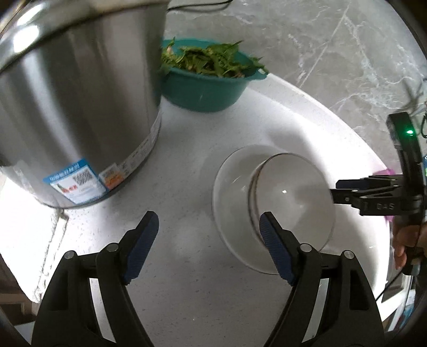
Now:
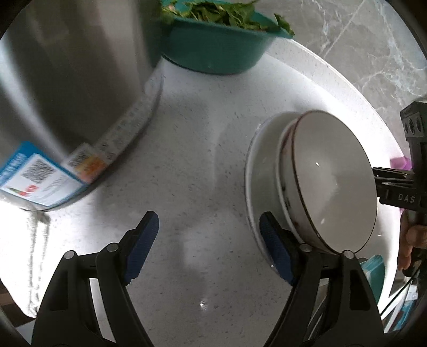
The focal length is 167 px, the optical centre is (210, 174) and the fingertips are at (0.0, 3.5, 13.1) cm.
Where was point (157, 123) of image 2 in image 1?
[156, 151]
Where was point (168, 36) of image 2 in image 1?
[166, 82]
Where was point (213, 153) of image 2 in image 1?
[198, 174]
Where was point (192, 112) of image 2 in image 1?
[183, 142]
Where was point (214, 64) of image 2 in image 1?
[201, 104]
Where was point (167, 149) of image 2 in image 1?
[164, 171]
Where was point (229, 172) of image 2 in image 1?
[210, 189]
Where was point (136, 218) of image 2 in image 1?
[139, 221]
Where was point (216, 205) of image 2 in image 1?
[202, 215]
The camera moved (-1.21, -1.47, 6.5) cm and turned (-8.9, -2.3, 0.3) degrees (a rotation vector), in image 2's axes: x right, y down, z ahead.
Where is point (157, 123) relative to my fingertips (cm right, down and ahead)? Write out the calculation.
Match in image 1: (156, 151)
Lens distortion: small
Without the rotation = (156, 151) rotated by (8.9, 2.3, -0.3) degrees = (161, 125)
Disparity in x = 161 − 157 = 4 px, too small to triangulate
Depth ≈ 19.3 cm
Right of the camera ≈ -6.7 cm
Down from the camera ≈ -6.3 cm
Offset = (right, down, depth) − fingertips = (-6.7, -6.3, 19.3) − (0.0, 3.5, 13.1) = (-6.7, -9.8, 6.2) cm
Between the fingers? no
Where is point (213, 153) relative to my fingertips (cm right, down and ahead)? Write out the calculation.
Match in image 1: (198, 174)
Lens distortion: small
Without the rotation = (198, 174) rotated by (8.9, 2.3, -0.3) degrees = (205, 148)
Disparity in x = 205 − 213 = -8 px, too small to triangulate
Depth ≈ 19.5 cm
Right of the camera ≈ 0.3 cm
Down from the camera ≈ -2.6 cm
Offset = (right, down, depth) − fingertips = (0.3, -2.6, 19.5) − (0.0, 3.5, 13.1) = (0.3, -6.1, 6.4) cm
Between the fingers? no
